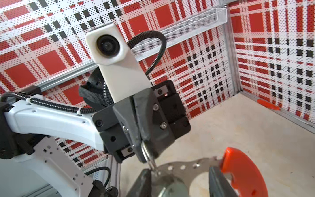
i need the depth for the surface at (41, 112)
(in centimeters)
approximately 33.0 cm

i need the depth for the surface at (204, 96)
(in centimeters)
approximately 82.8 cm

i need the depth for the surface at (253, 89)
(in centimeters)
approximately 72.8 cm

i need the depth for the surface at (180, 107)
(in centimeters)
approximately 18.9 cm

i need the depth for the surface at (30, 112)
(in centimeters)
approximately 32.7 cm

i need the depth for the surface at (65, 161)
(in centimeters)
approximately 42.7 cm

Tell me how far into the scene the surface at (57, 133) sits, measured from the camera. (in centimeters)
approximately 32.7 cm

